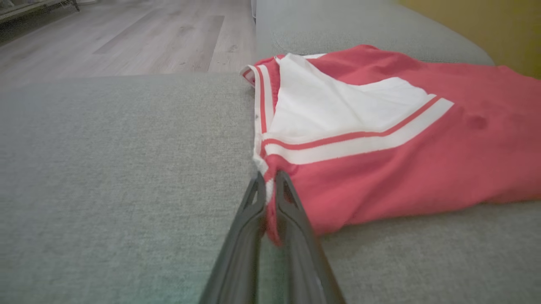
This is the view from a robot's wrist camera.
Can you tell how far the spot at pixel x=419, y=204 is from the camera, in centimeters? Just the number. 10.8
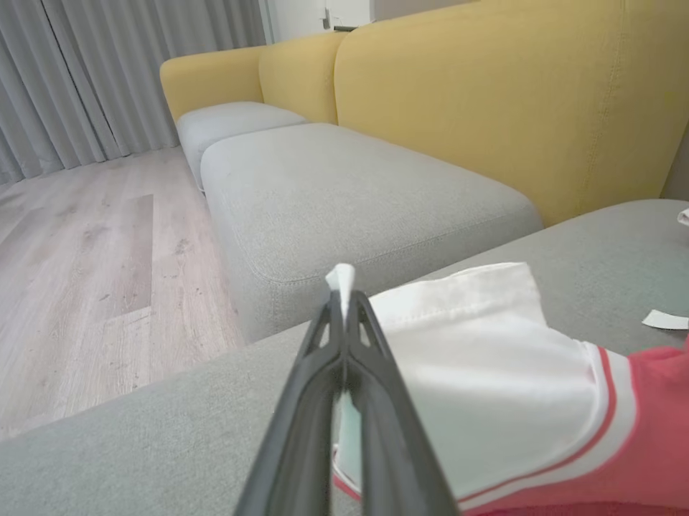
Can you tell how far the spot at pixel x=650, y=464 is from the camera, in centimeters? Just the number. 11.9
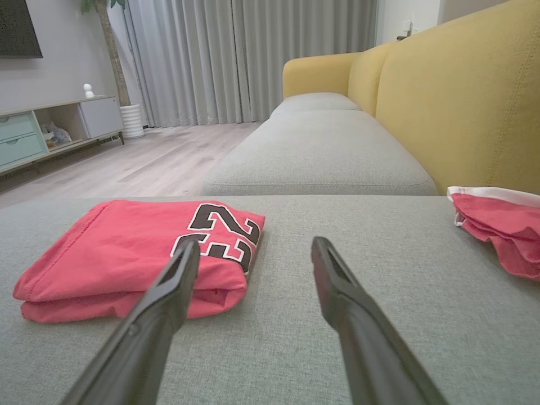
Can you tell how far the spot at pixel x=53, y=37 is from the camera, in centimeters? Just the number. 242.5
